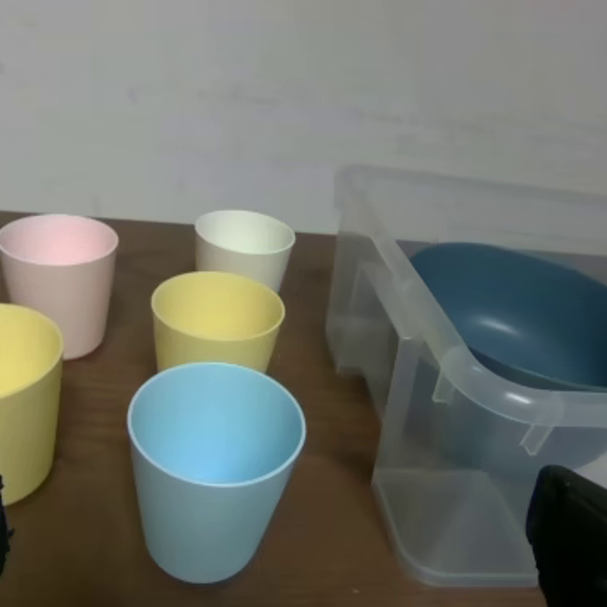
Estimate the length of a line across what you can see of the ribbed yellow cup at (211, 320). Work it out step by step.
Physical span ≈ 7.4 cm
Opposite edges: (155, 320), (280, 322)
Apparent span = √((280 − 155)² + (322 − 320)²) = 125 px
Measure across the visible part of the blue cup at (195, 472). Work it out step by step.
Physical span ≈ 6.1 cm
Opposite edges: (135, 472), (289, 472)
Apparent span = 289 − 135 = 154 px
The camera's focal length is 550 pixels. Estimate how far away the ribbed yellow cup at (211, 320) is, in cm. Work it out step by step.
Depth = focal length × physical span ÷ apparent span = 550 × 7.4 ÷ 125 = 32.6 cm
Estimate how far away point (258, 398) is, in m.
0.26
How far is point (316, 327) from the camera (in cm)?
46.8
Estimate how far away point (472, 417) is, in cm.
20.3
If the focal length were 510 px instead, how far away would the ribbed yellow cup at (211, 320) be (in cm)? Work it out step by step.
Depth = focal length × physical span ÷ apparent span = 510 × 7.4 ÷ 125 = 30.2 cm
